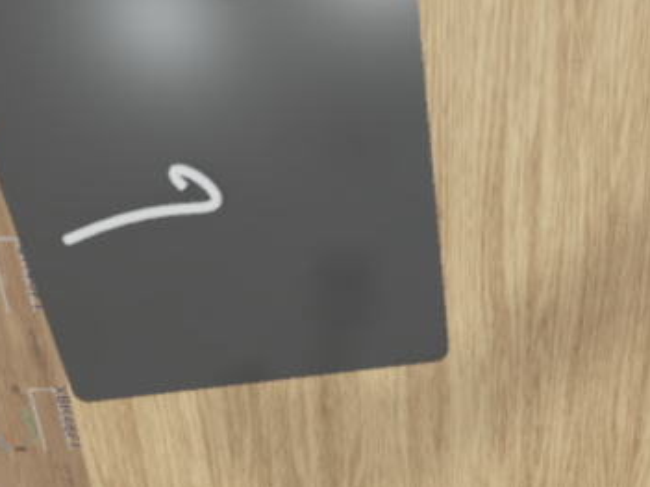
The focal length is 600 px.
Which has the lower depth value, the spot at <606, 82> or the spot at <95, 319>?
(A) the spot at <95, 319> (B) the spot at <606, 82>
(B) the spot at <606, 82>
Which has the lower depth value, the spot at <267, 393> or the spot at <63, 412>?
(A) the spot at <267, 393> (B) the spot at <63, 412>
(A) the spot at <267, 393>
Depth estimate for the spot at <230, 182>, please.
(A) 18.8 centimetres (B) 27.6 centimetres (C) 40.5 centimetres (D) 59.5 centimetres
(C) 40.5 centimetres
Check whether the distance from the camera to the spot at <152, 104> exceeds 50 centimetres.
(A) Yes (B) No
(B) No
